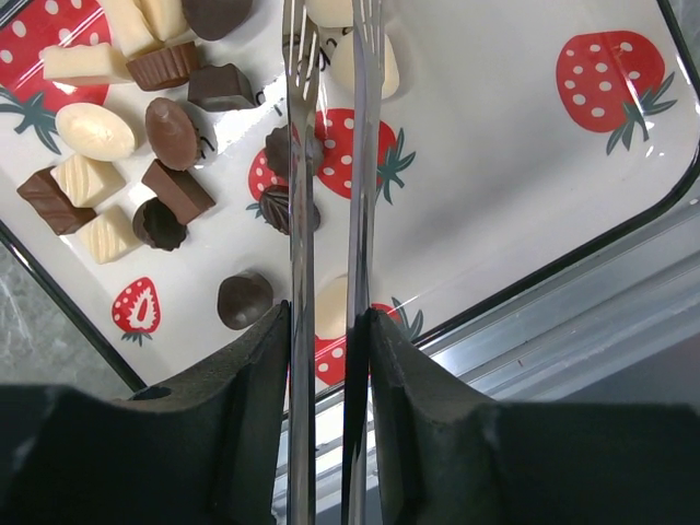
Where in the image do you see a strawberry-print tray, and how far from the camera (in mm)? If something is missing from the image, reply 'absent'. (525, 164), 230 mm
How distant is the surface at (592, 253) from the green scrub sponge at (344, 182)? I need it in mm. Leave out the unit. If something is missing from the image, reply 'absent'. absent
